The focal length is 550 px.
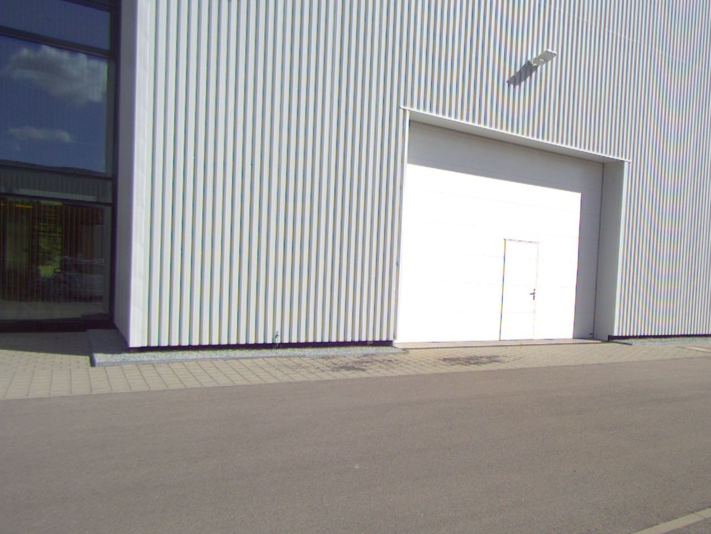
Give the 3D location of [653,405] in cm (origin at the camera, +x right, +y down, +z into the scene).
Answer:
(380, 170, 665)

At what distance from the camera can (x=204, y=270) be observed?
8.96m

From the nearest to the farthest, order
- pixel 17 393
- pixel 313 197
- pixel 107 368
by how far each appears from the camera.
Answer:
1. pixel 17 393
2. pixel 107 368
3. pixel 313 197

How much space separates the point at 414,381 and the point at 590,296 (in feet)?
27.2

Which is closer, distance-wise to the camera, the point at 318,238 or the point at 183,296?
the point at 183,296

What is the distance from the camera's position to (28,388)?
6.34 metres

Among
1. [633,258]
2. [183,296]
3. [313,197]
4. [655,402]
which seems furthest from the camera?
[633,258]

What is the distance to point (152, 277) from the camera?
8600mm

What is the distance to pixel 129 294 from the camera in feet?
27.8

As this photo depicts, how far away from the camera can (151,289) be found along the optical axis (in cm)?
862

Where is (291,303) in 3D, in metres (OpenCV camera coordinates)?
(-1.08, 0.62, 9.59)

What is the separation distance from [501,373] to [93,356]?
6008 mm

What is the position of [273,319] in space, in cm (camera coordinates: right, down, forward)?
(-137, 86, 944)

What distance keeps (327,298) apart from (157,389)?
387 cm

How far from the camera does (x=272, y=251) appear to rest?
31.0 ft

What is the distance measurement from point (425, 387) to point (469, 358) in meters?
2.43

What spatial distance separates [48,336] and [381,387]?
6.60 m

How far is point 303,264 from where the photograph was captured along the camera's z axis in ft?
31.7

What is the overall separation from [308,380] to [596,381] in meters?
4.35

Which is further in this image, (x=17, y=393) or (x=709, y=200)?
(x=709, y=200)

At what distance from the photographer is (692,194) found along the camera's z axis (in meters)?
14.8

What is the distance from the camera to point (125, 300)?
851 cm

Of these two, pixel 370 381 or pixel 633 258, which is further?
pixel 633 258
